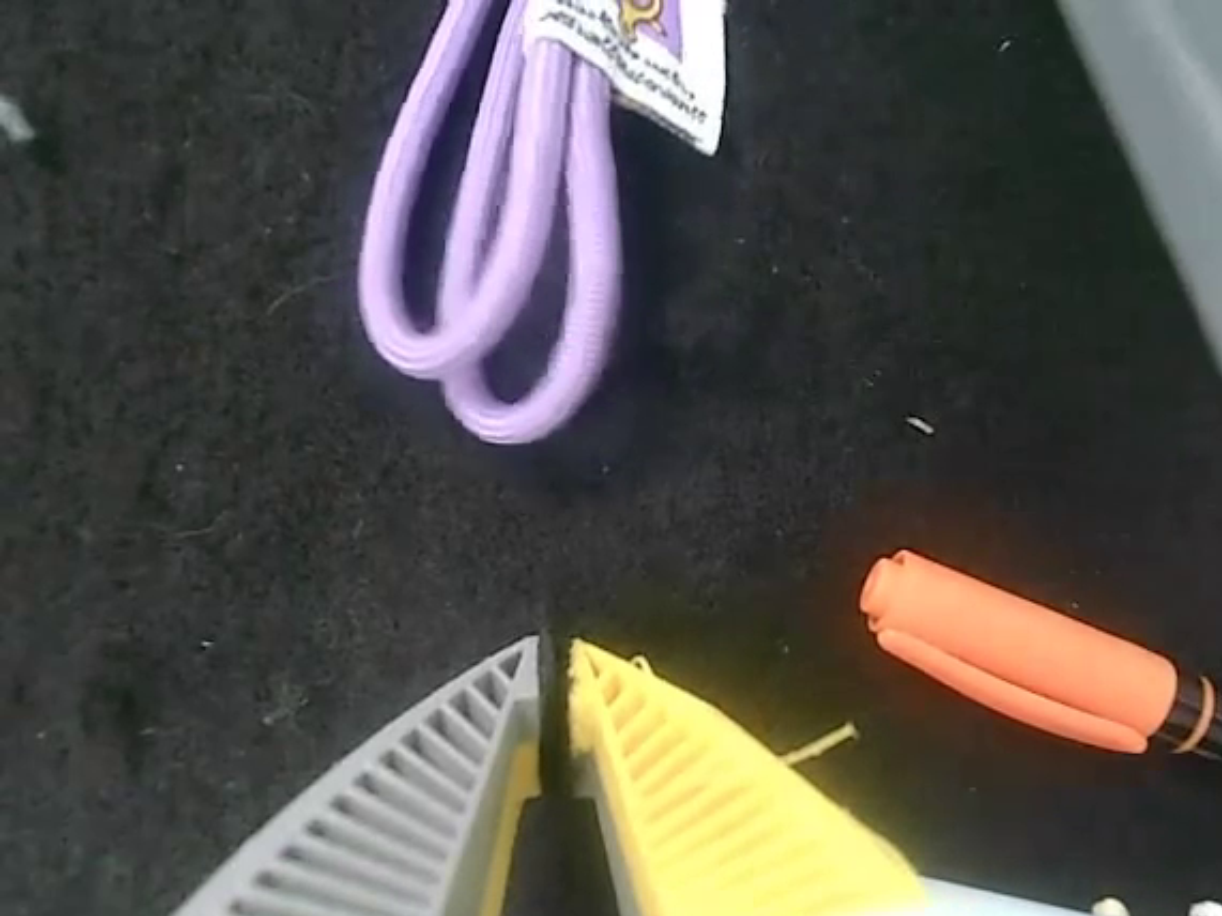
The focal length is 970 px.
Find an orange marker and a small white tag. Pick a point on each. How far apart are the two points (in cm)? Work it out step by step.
Orange marker: pixel (1019, 658), depth ≈ 12.7 cm
Small white tag: pixel (658, 48), depth ≈ 13.4 cm
Difference in the image plane ≈ 9.5 cm
Depth difference = 13.4 − 12.7 = 0.7 cm
Total distance = √(difference in the image plane² + depth difference²) = √(9.5² + 0.7²) = 9.5 cm
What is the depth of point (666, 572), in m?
0.137
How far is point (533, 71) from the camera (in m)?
0.129
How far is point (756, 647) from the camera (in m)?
0.136
